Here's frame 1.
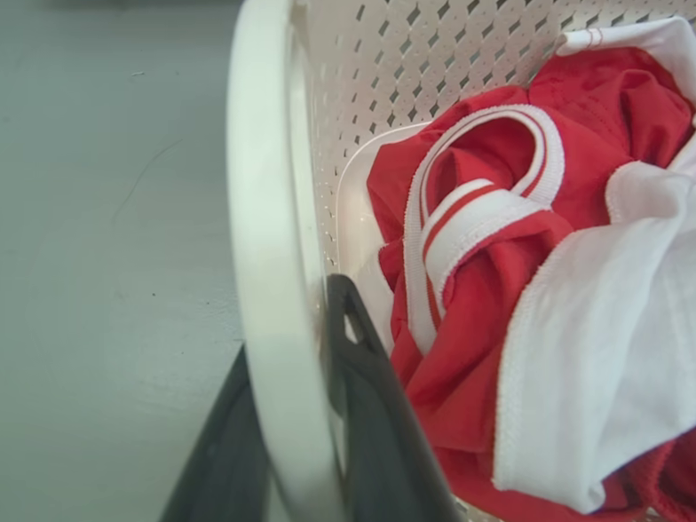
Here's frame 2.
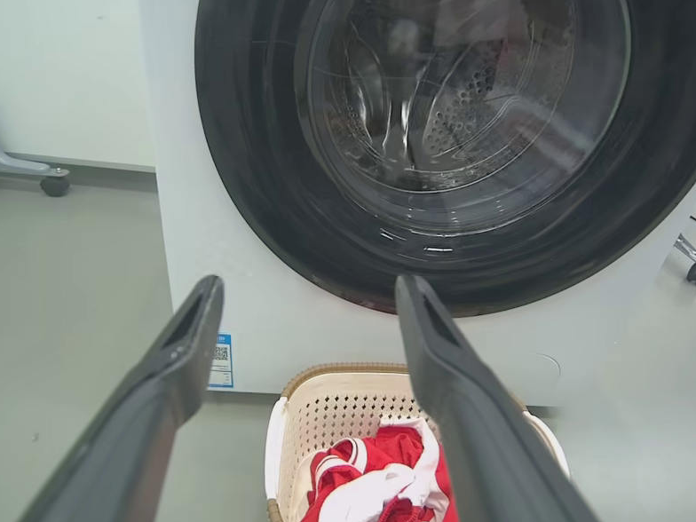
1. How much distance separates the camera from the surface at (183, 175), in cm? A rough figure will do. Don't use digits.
forty-five centimetres
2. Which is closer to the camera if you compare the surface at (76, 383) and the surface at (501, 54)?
the surface at (501, 54)
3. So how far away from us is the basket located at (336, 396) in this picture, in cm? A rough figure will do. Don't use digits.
fifty-four centimetres
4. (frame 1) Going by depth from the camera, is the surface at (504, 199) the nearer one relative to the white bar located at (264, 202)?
no
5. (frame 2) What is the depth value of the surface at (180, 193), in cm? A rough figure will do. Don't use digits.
forty-six centimetres
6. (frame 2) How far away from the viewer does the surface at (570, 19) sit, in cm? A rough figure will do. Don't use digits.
forty-one centimetres
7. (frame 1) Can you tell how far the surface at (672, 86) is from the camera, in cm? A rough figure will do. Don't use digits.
nineteen centimetres
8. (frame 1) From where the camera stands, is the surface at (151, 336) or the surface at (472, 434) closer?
the surface at (472, 434)
